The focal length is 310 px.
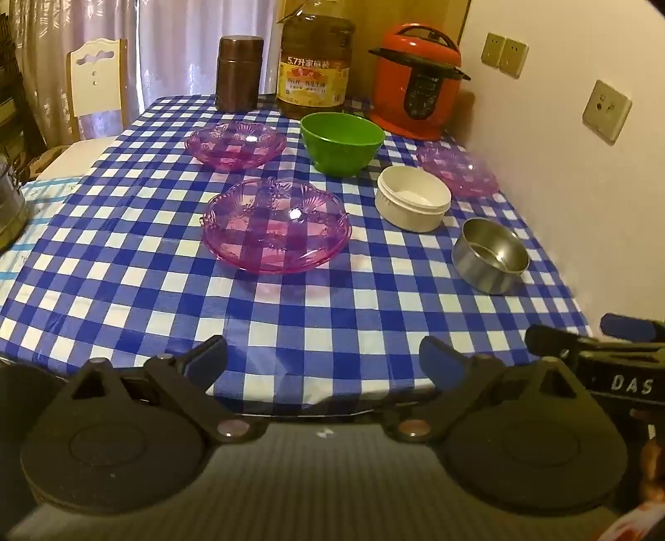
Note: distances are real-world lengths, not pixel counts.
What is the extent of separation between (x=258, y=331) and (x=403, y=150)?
52.7 cm

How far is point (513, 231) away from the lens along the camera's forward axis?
1.598 ft

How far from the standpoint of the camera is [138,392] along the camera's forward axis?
0.248ft

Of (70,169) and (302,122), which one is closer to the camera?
(302,122)

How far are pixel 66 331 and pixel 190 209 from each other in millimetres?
238

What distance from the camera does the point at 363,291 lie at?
1.144 ft

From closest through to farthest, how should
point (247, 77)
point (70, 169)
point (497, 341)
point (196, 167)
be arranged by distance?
1. point (497, 341)
2. point (196, 167)
3. point (247, 77)
4. point (70, 169)

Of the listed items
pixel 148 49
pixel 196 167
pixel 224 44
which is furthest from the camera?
pixel 148 49

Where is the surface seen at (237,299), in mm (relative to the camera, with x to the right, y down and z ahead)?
(-91, 39, 315)

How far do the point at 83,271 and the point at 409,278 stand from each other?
0.405 metres

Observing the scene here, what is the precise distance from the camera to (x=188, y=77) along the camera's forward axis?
134.8cm

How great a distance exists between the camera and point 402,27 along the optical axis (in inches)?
22.62

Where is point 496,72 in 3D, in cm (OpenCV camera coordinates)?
(41.5, -45.8, 55.5)

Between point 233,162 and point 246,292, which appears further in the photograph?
point 233,162

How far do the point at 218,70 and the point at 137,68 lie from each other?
1170 mm

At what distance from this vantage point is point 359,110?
775 mm

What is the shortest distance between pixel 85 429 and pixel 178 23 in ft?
5.935

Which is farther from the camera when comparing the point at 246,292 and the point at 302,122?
the point at 302,122

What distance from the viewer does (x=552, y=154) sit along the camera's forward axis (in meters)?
0.438

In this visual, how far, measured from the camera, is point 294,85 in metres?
0.610

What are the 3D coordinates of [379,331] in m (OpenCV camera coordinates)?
(0.057, 0.072, 0.313)

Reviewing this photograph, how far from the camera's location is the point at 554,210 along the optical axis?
448mm

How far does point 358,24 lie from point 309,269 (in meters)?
0.710
